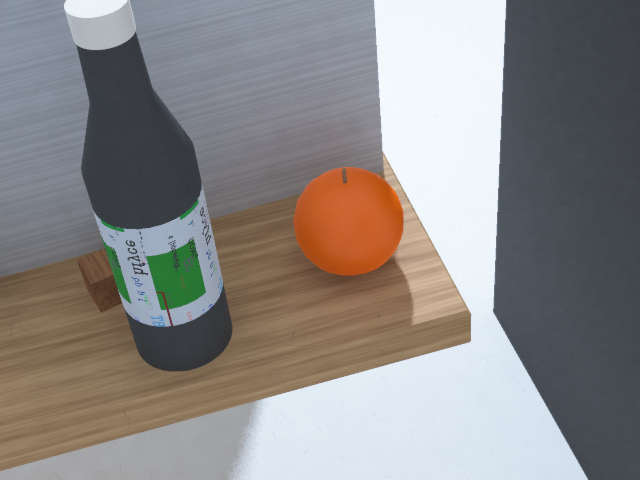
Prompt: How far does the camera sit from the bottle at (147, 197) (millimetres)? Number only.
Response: 517

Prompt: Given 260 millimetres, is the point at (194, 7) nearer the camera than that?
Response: No.

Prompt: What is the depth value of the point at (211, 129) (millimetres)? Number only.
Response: 660

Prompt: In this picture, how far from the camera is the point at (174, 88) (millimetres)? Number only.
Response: 632

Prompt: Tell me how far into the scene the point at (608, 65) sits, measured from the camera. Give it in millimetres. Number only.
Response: 1031

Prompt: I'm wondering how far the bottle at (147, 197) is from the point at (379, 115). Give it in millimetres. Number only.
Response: 229

